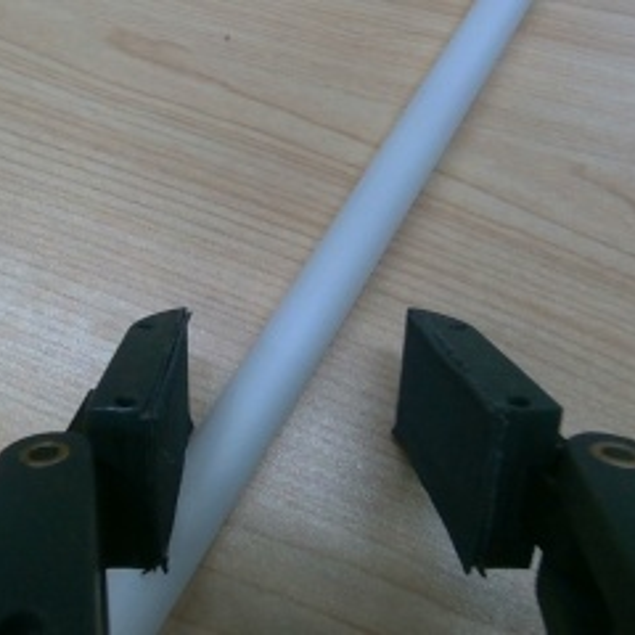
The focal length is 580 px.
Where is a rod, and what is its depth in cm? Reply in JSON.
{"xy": [350, 250], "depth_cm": 11.5}
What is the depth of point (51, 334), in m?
0.116
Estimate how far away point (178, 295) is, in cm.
11.9
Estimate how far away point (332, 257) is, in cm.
11.4
